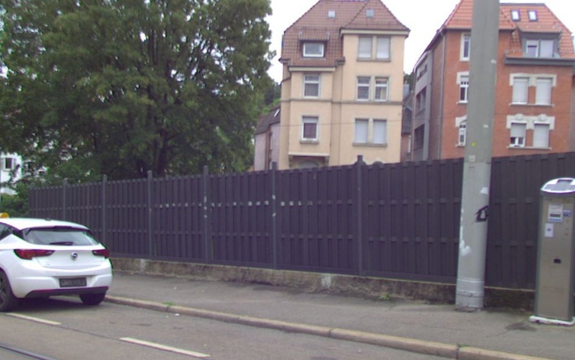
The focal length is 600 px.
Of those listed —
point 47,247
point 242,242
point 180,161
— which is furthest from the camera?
point 180,161

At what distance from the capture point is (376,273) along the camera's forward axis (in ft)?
31.8

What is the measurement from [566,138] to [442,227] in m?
38.8

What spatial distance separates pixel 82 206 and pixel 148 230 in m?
2.81

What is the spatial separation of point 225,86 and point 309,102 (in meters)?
22.4

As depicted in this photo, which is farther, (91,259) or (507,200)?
(91,259)

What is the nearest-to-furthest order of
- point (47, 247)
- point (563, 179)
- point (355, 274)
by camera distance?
point (563, 179) < point (47, 247) < point (355, 274)

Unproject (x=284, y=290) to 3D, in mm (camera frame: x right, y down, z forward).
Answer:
(-51, 1878, 10393)

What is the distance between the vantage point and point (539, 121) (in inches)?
1717

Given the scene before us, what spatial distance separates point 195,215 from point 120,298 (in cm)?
272

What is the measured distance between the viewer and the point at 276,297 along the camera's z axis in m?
9.84

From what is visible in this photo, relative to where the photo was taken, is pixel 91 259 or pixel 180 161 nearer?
pixel 91 259

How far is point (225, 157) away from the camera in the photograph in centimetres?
2371

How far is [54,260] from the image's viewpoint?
9059 mm

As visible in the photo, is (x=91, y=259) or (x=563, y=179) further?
(x=91, y=259)

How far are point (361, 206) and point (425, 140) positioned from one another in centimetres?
4099

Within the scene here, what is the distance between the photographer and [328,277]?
1017 cm

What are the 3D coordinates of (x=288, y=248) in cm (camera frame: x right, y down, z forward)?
(1, 120, 1080)

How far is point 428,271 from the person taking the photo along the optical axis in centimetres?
911

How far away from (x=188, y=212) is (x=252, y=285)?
2386mm

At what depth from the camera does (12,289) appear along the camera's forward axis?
8711mm

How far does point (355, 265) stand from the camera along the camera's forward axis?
32.6 ft

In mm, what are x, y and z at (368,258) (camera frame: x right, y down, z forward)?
(1328, 1250, 9775)
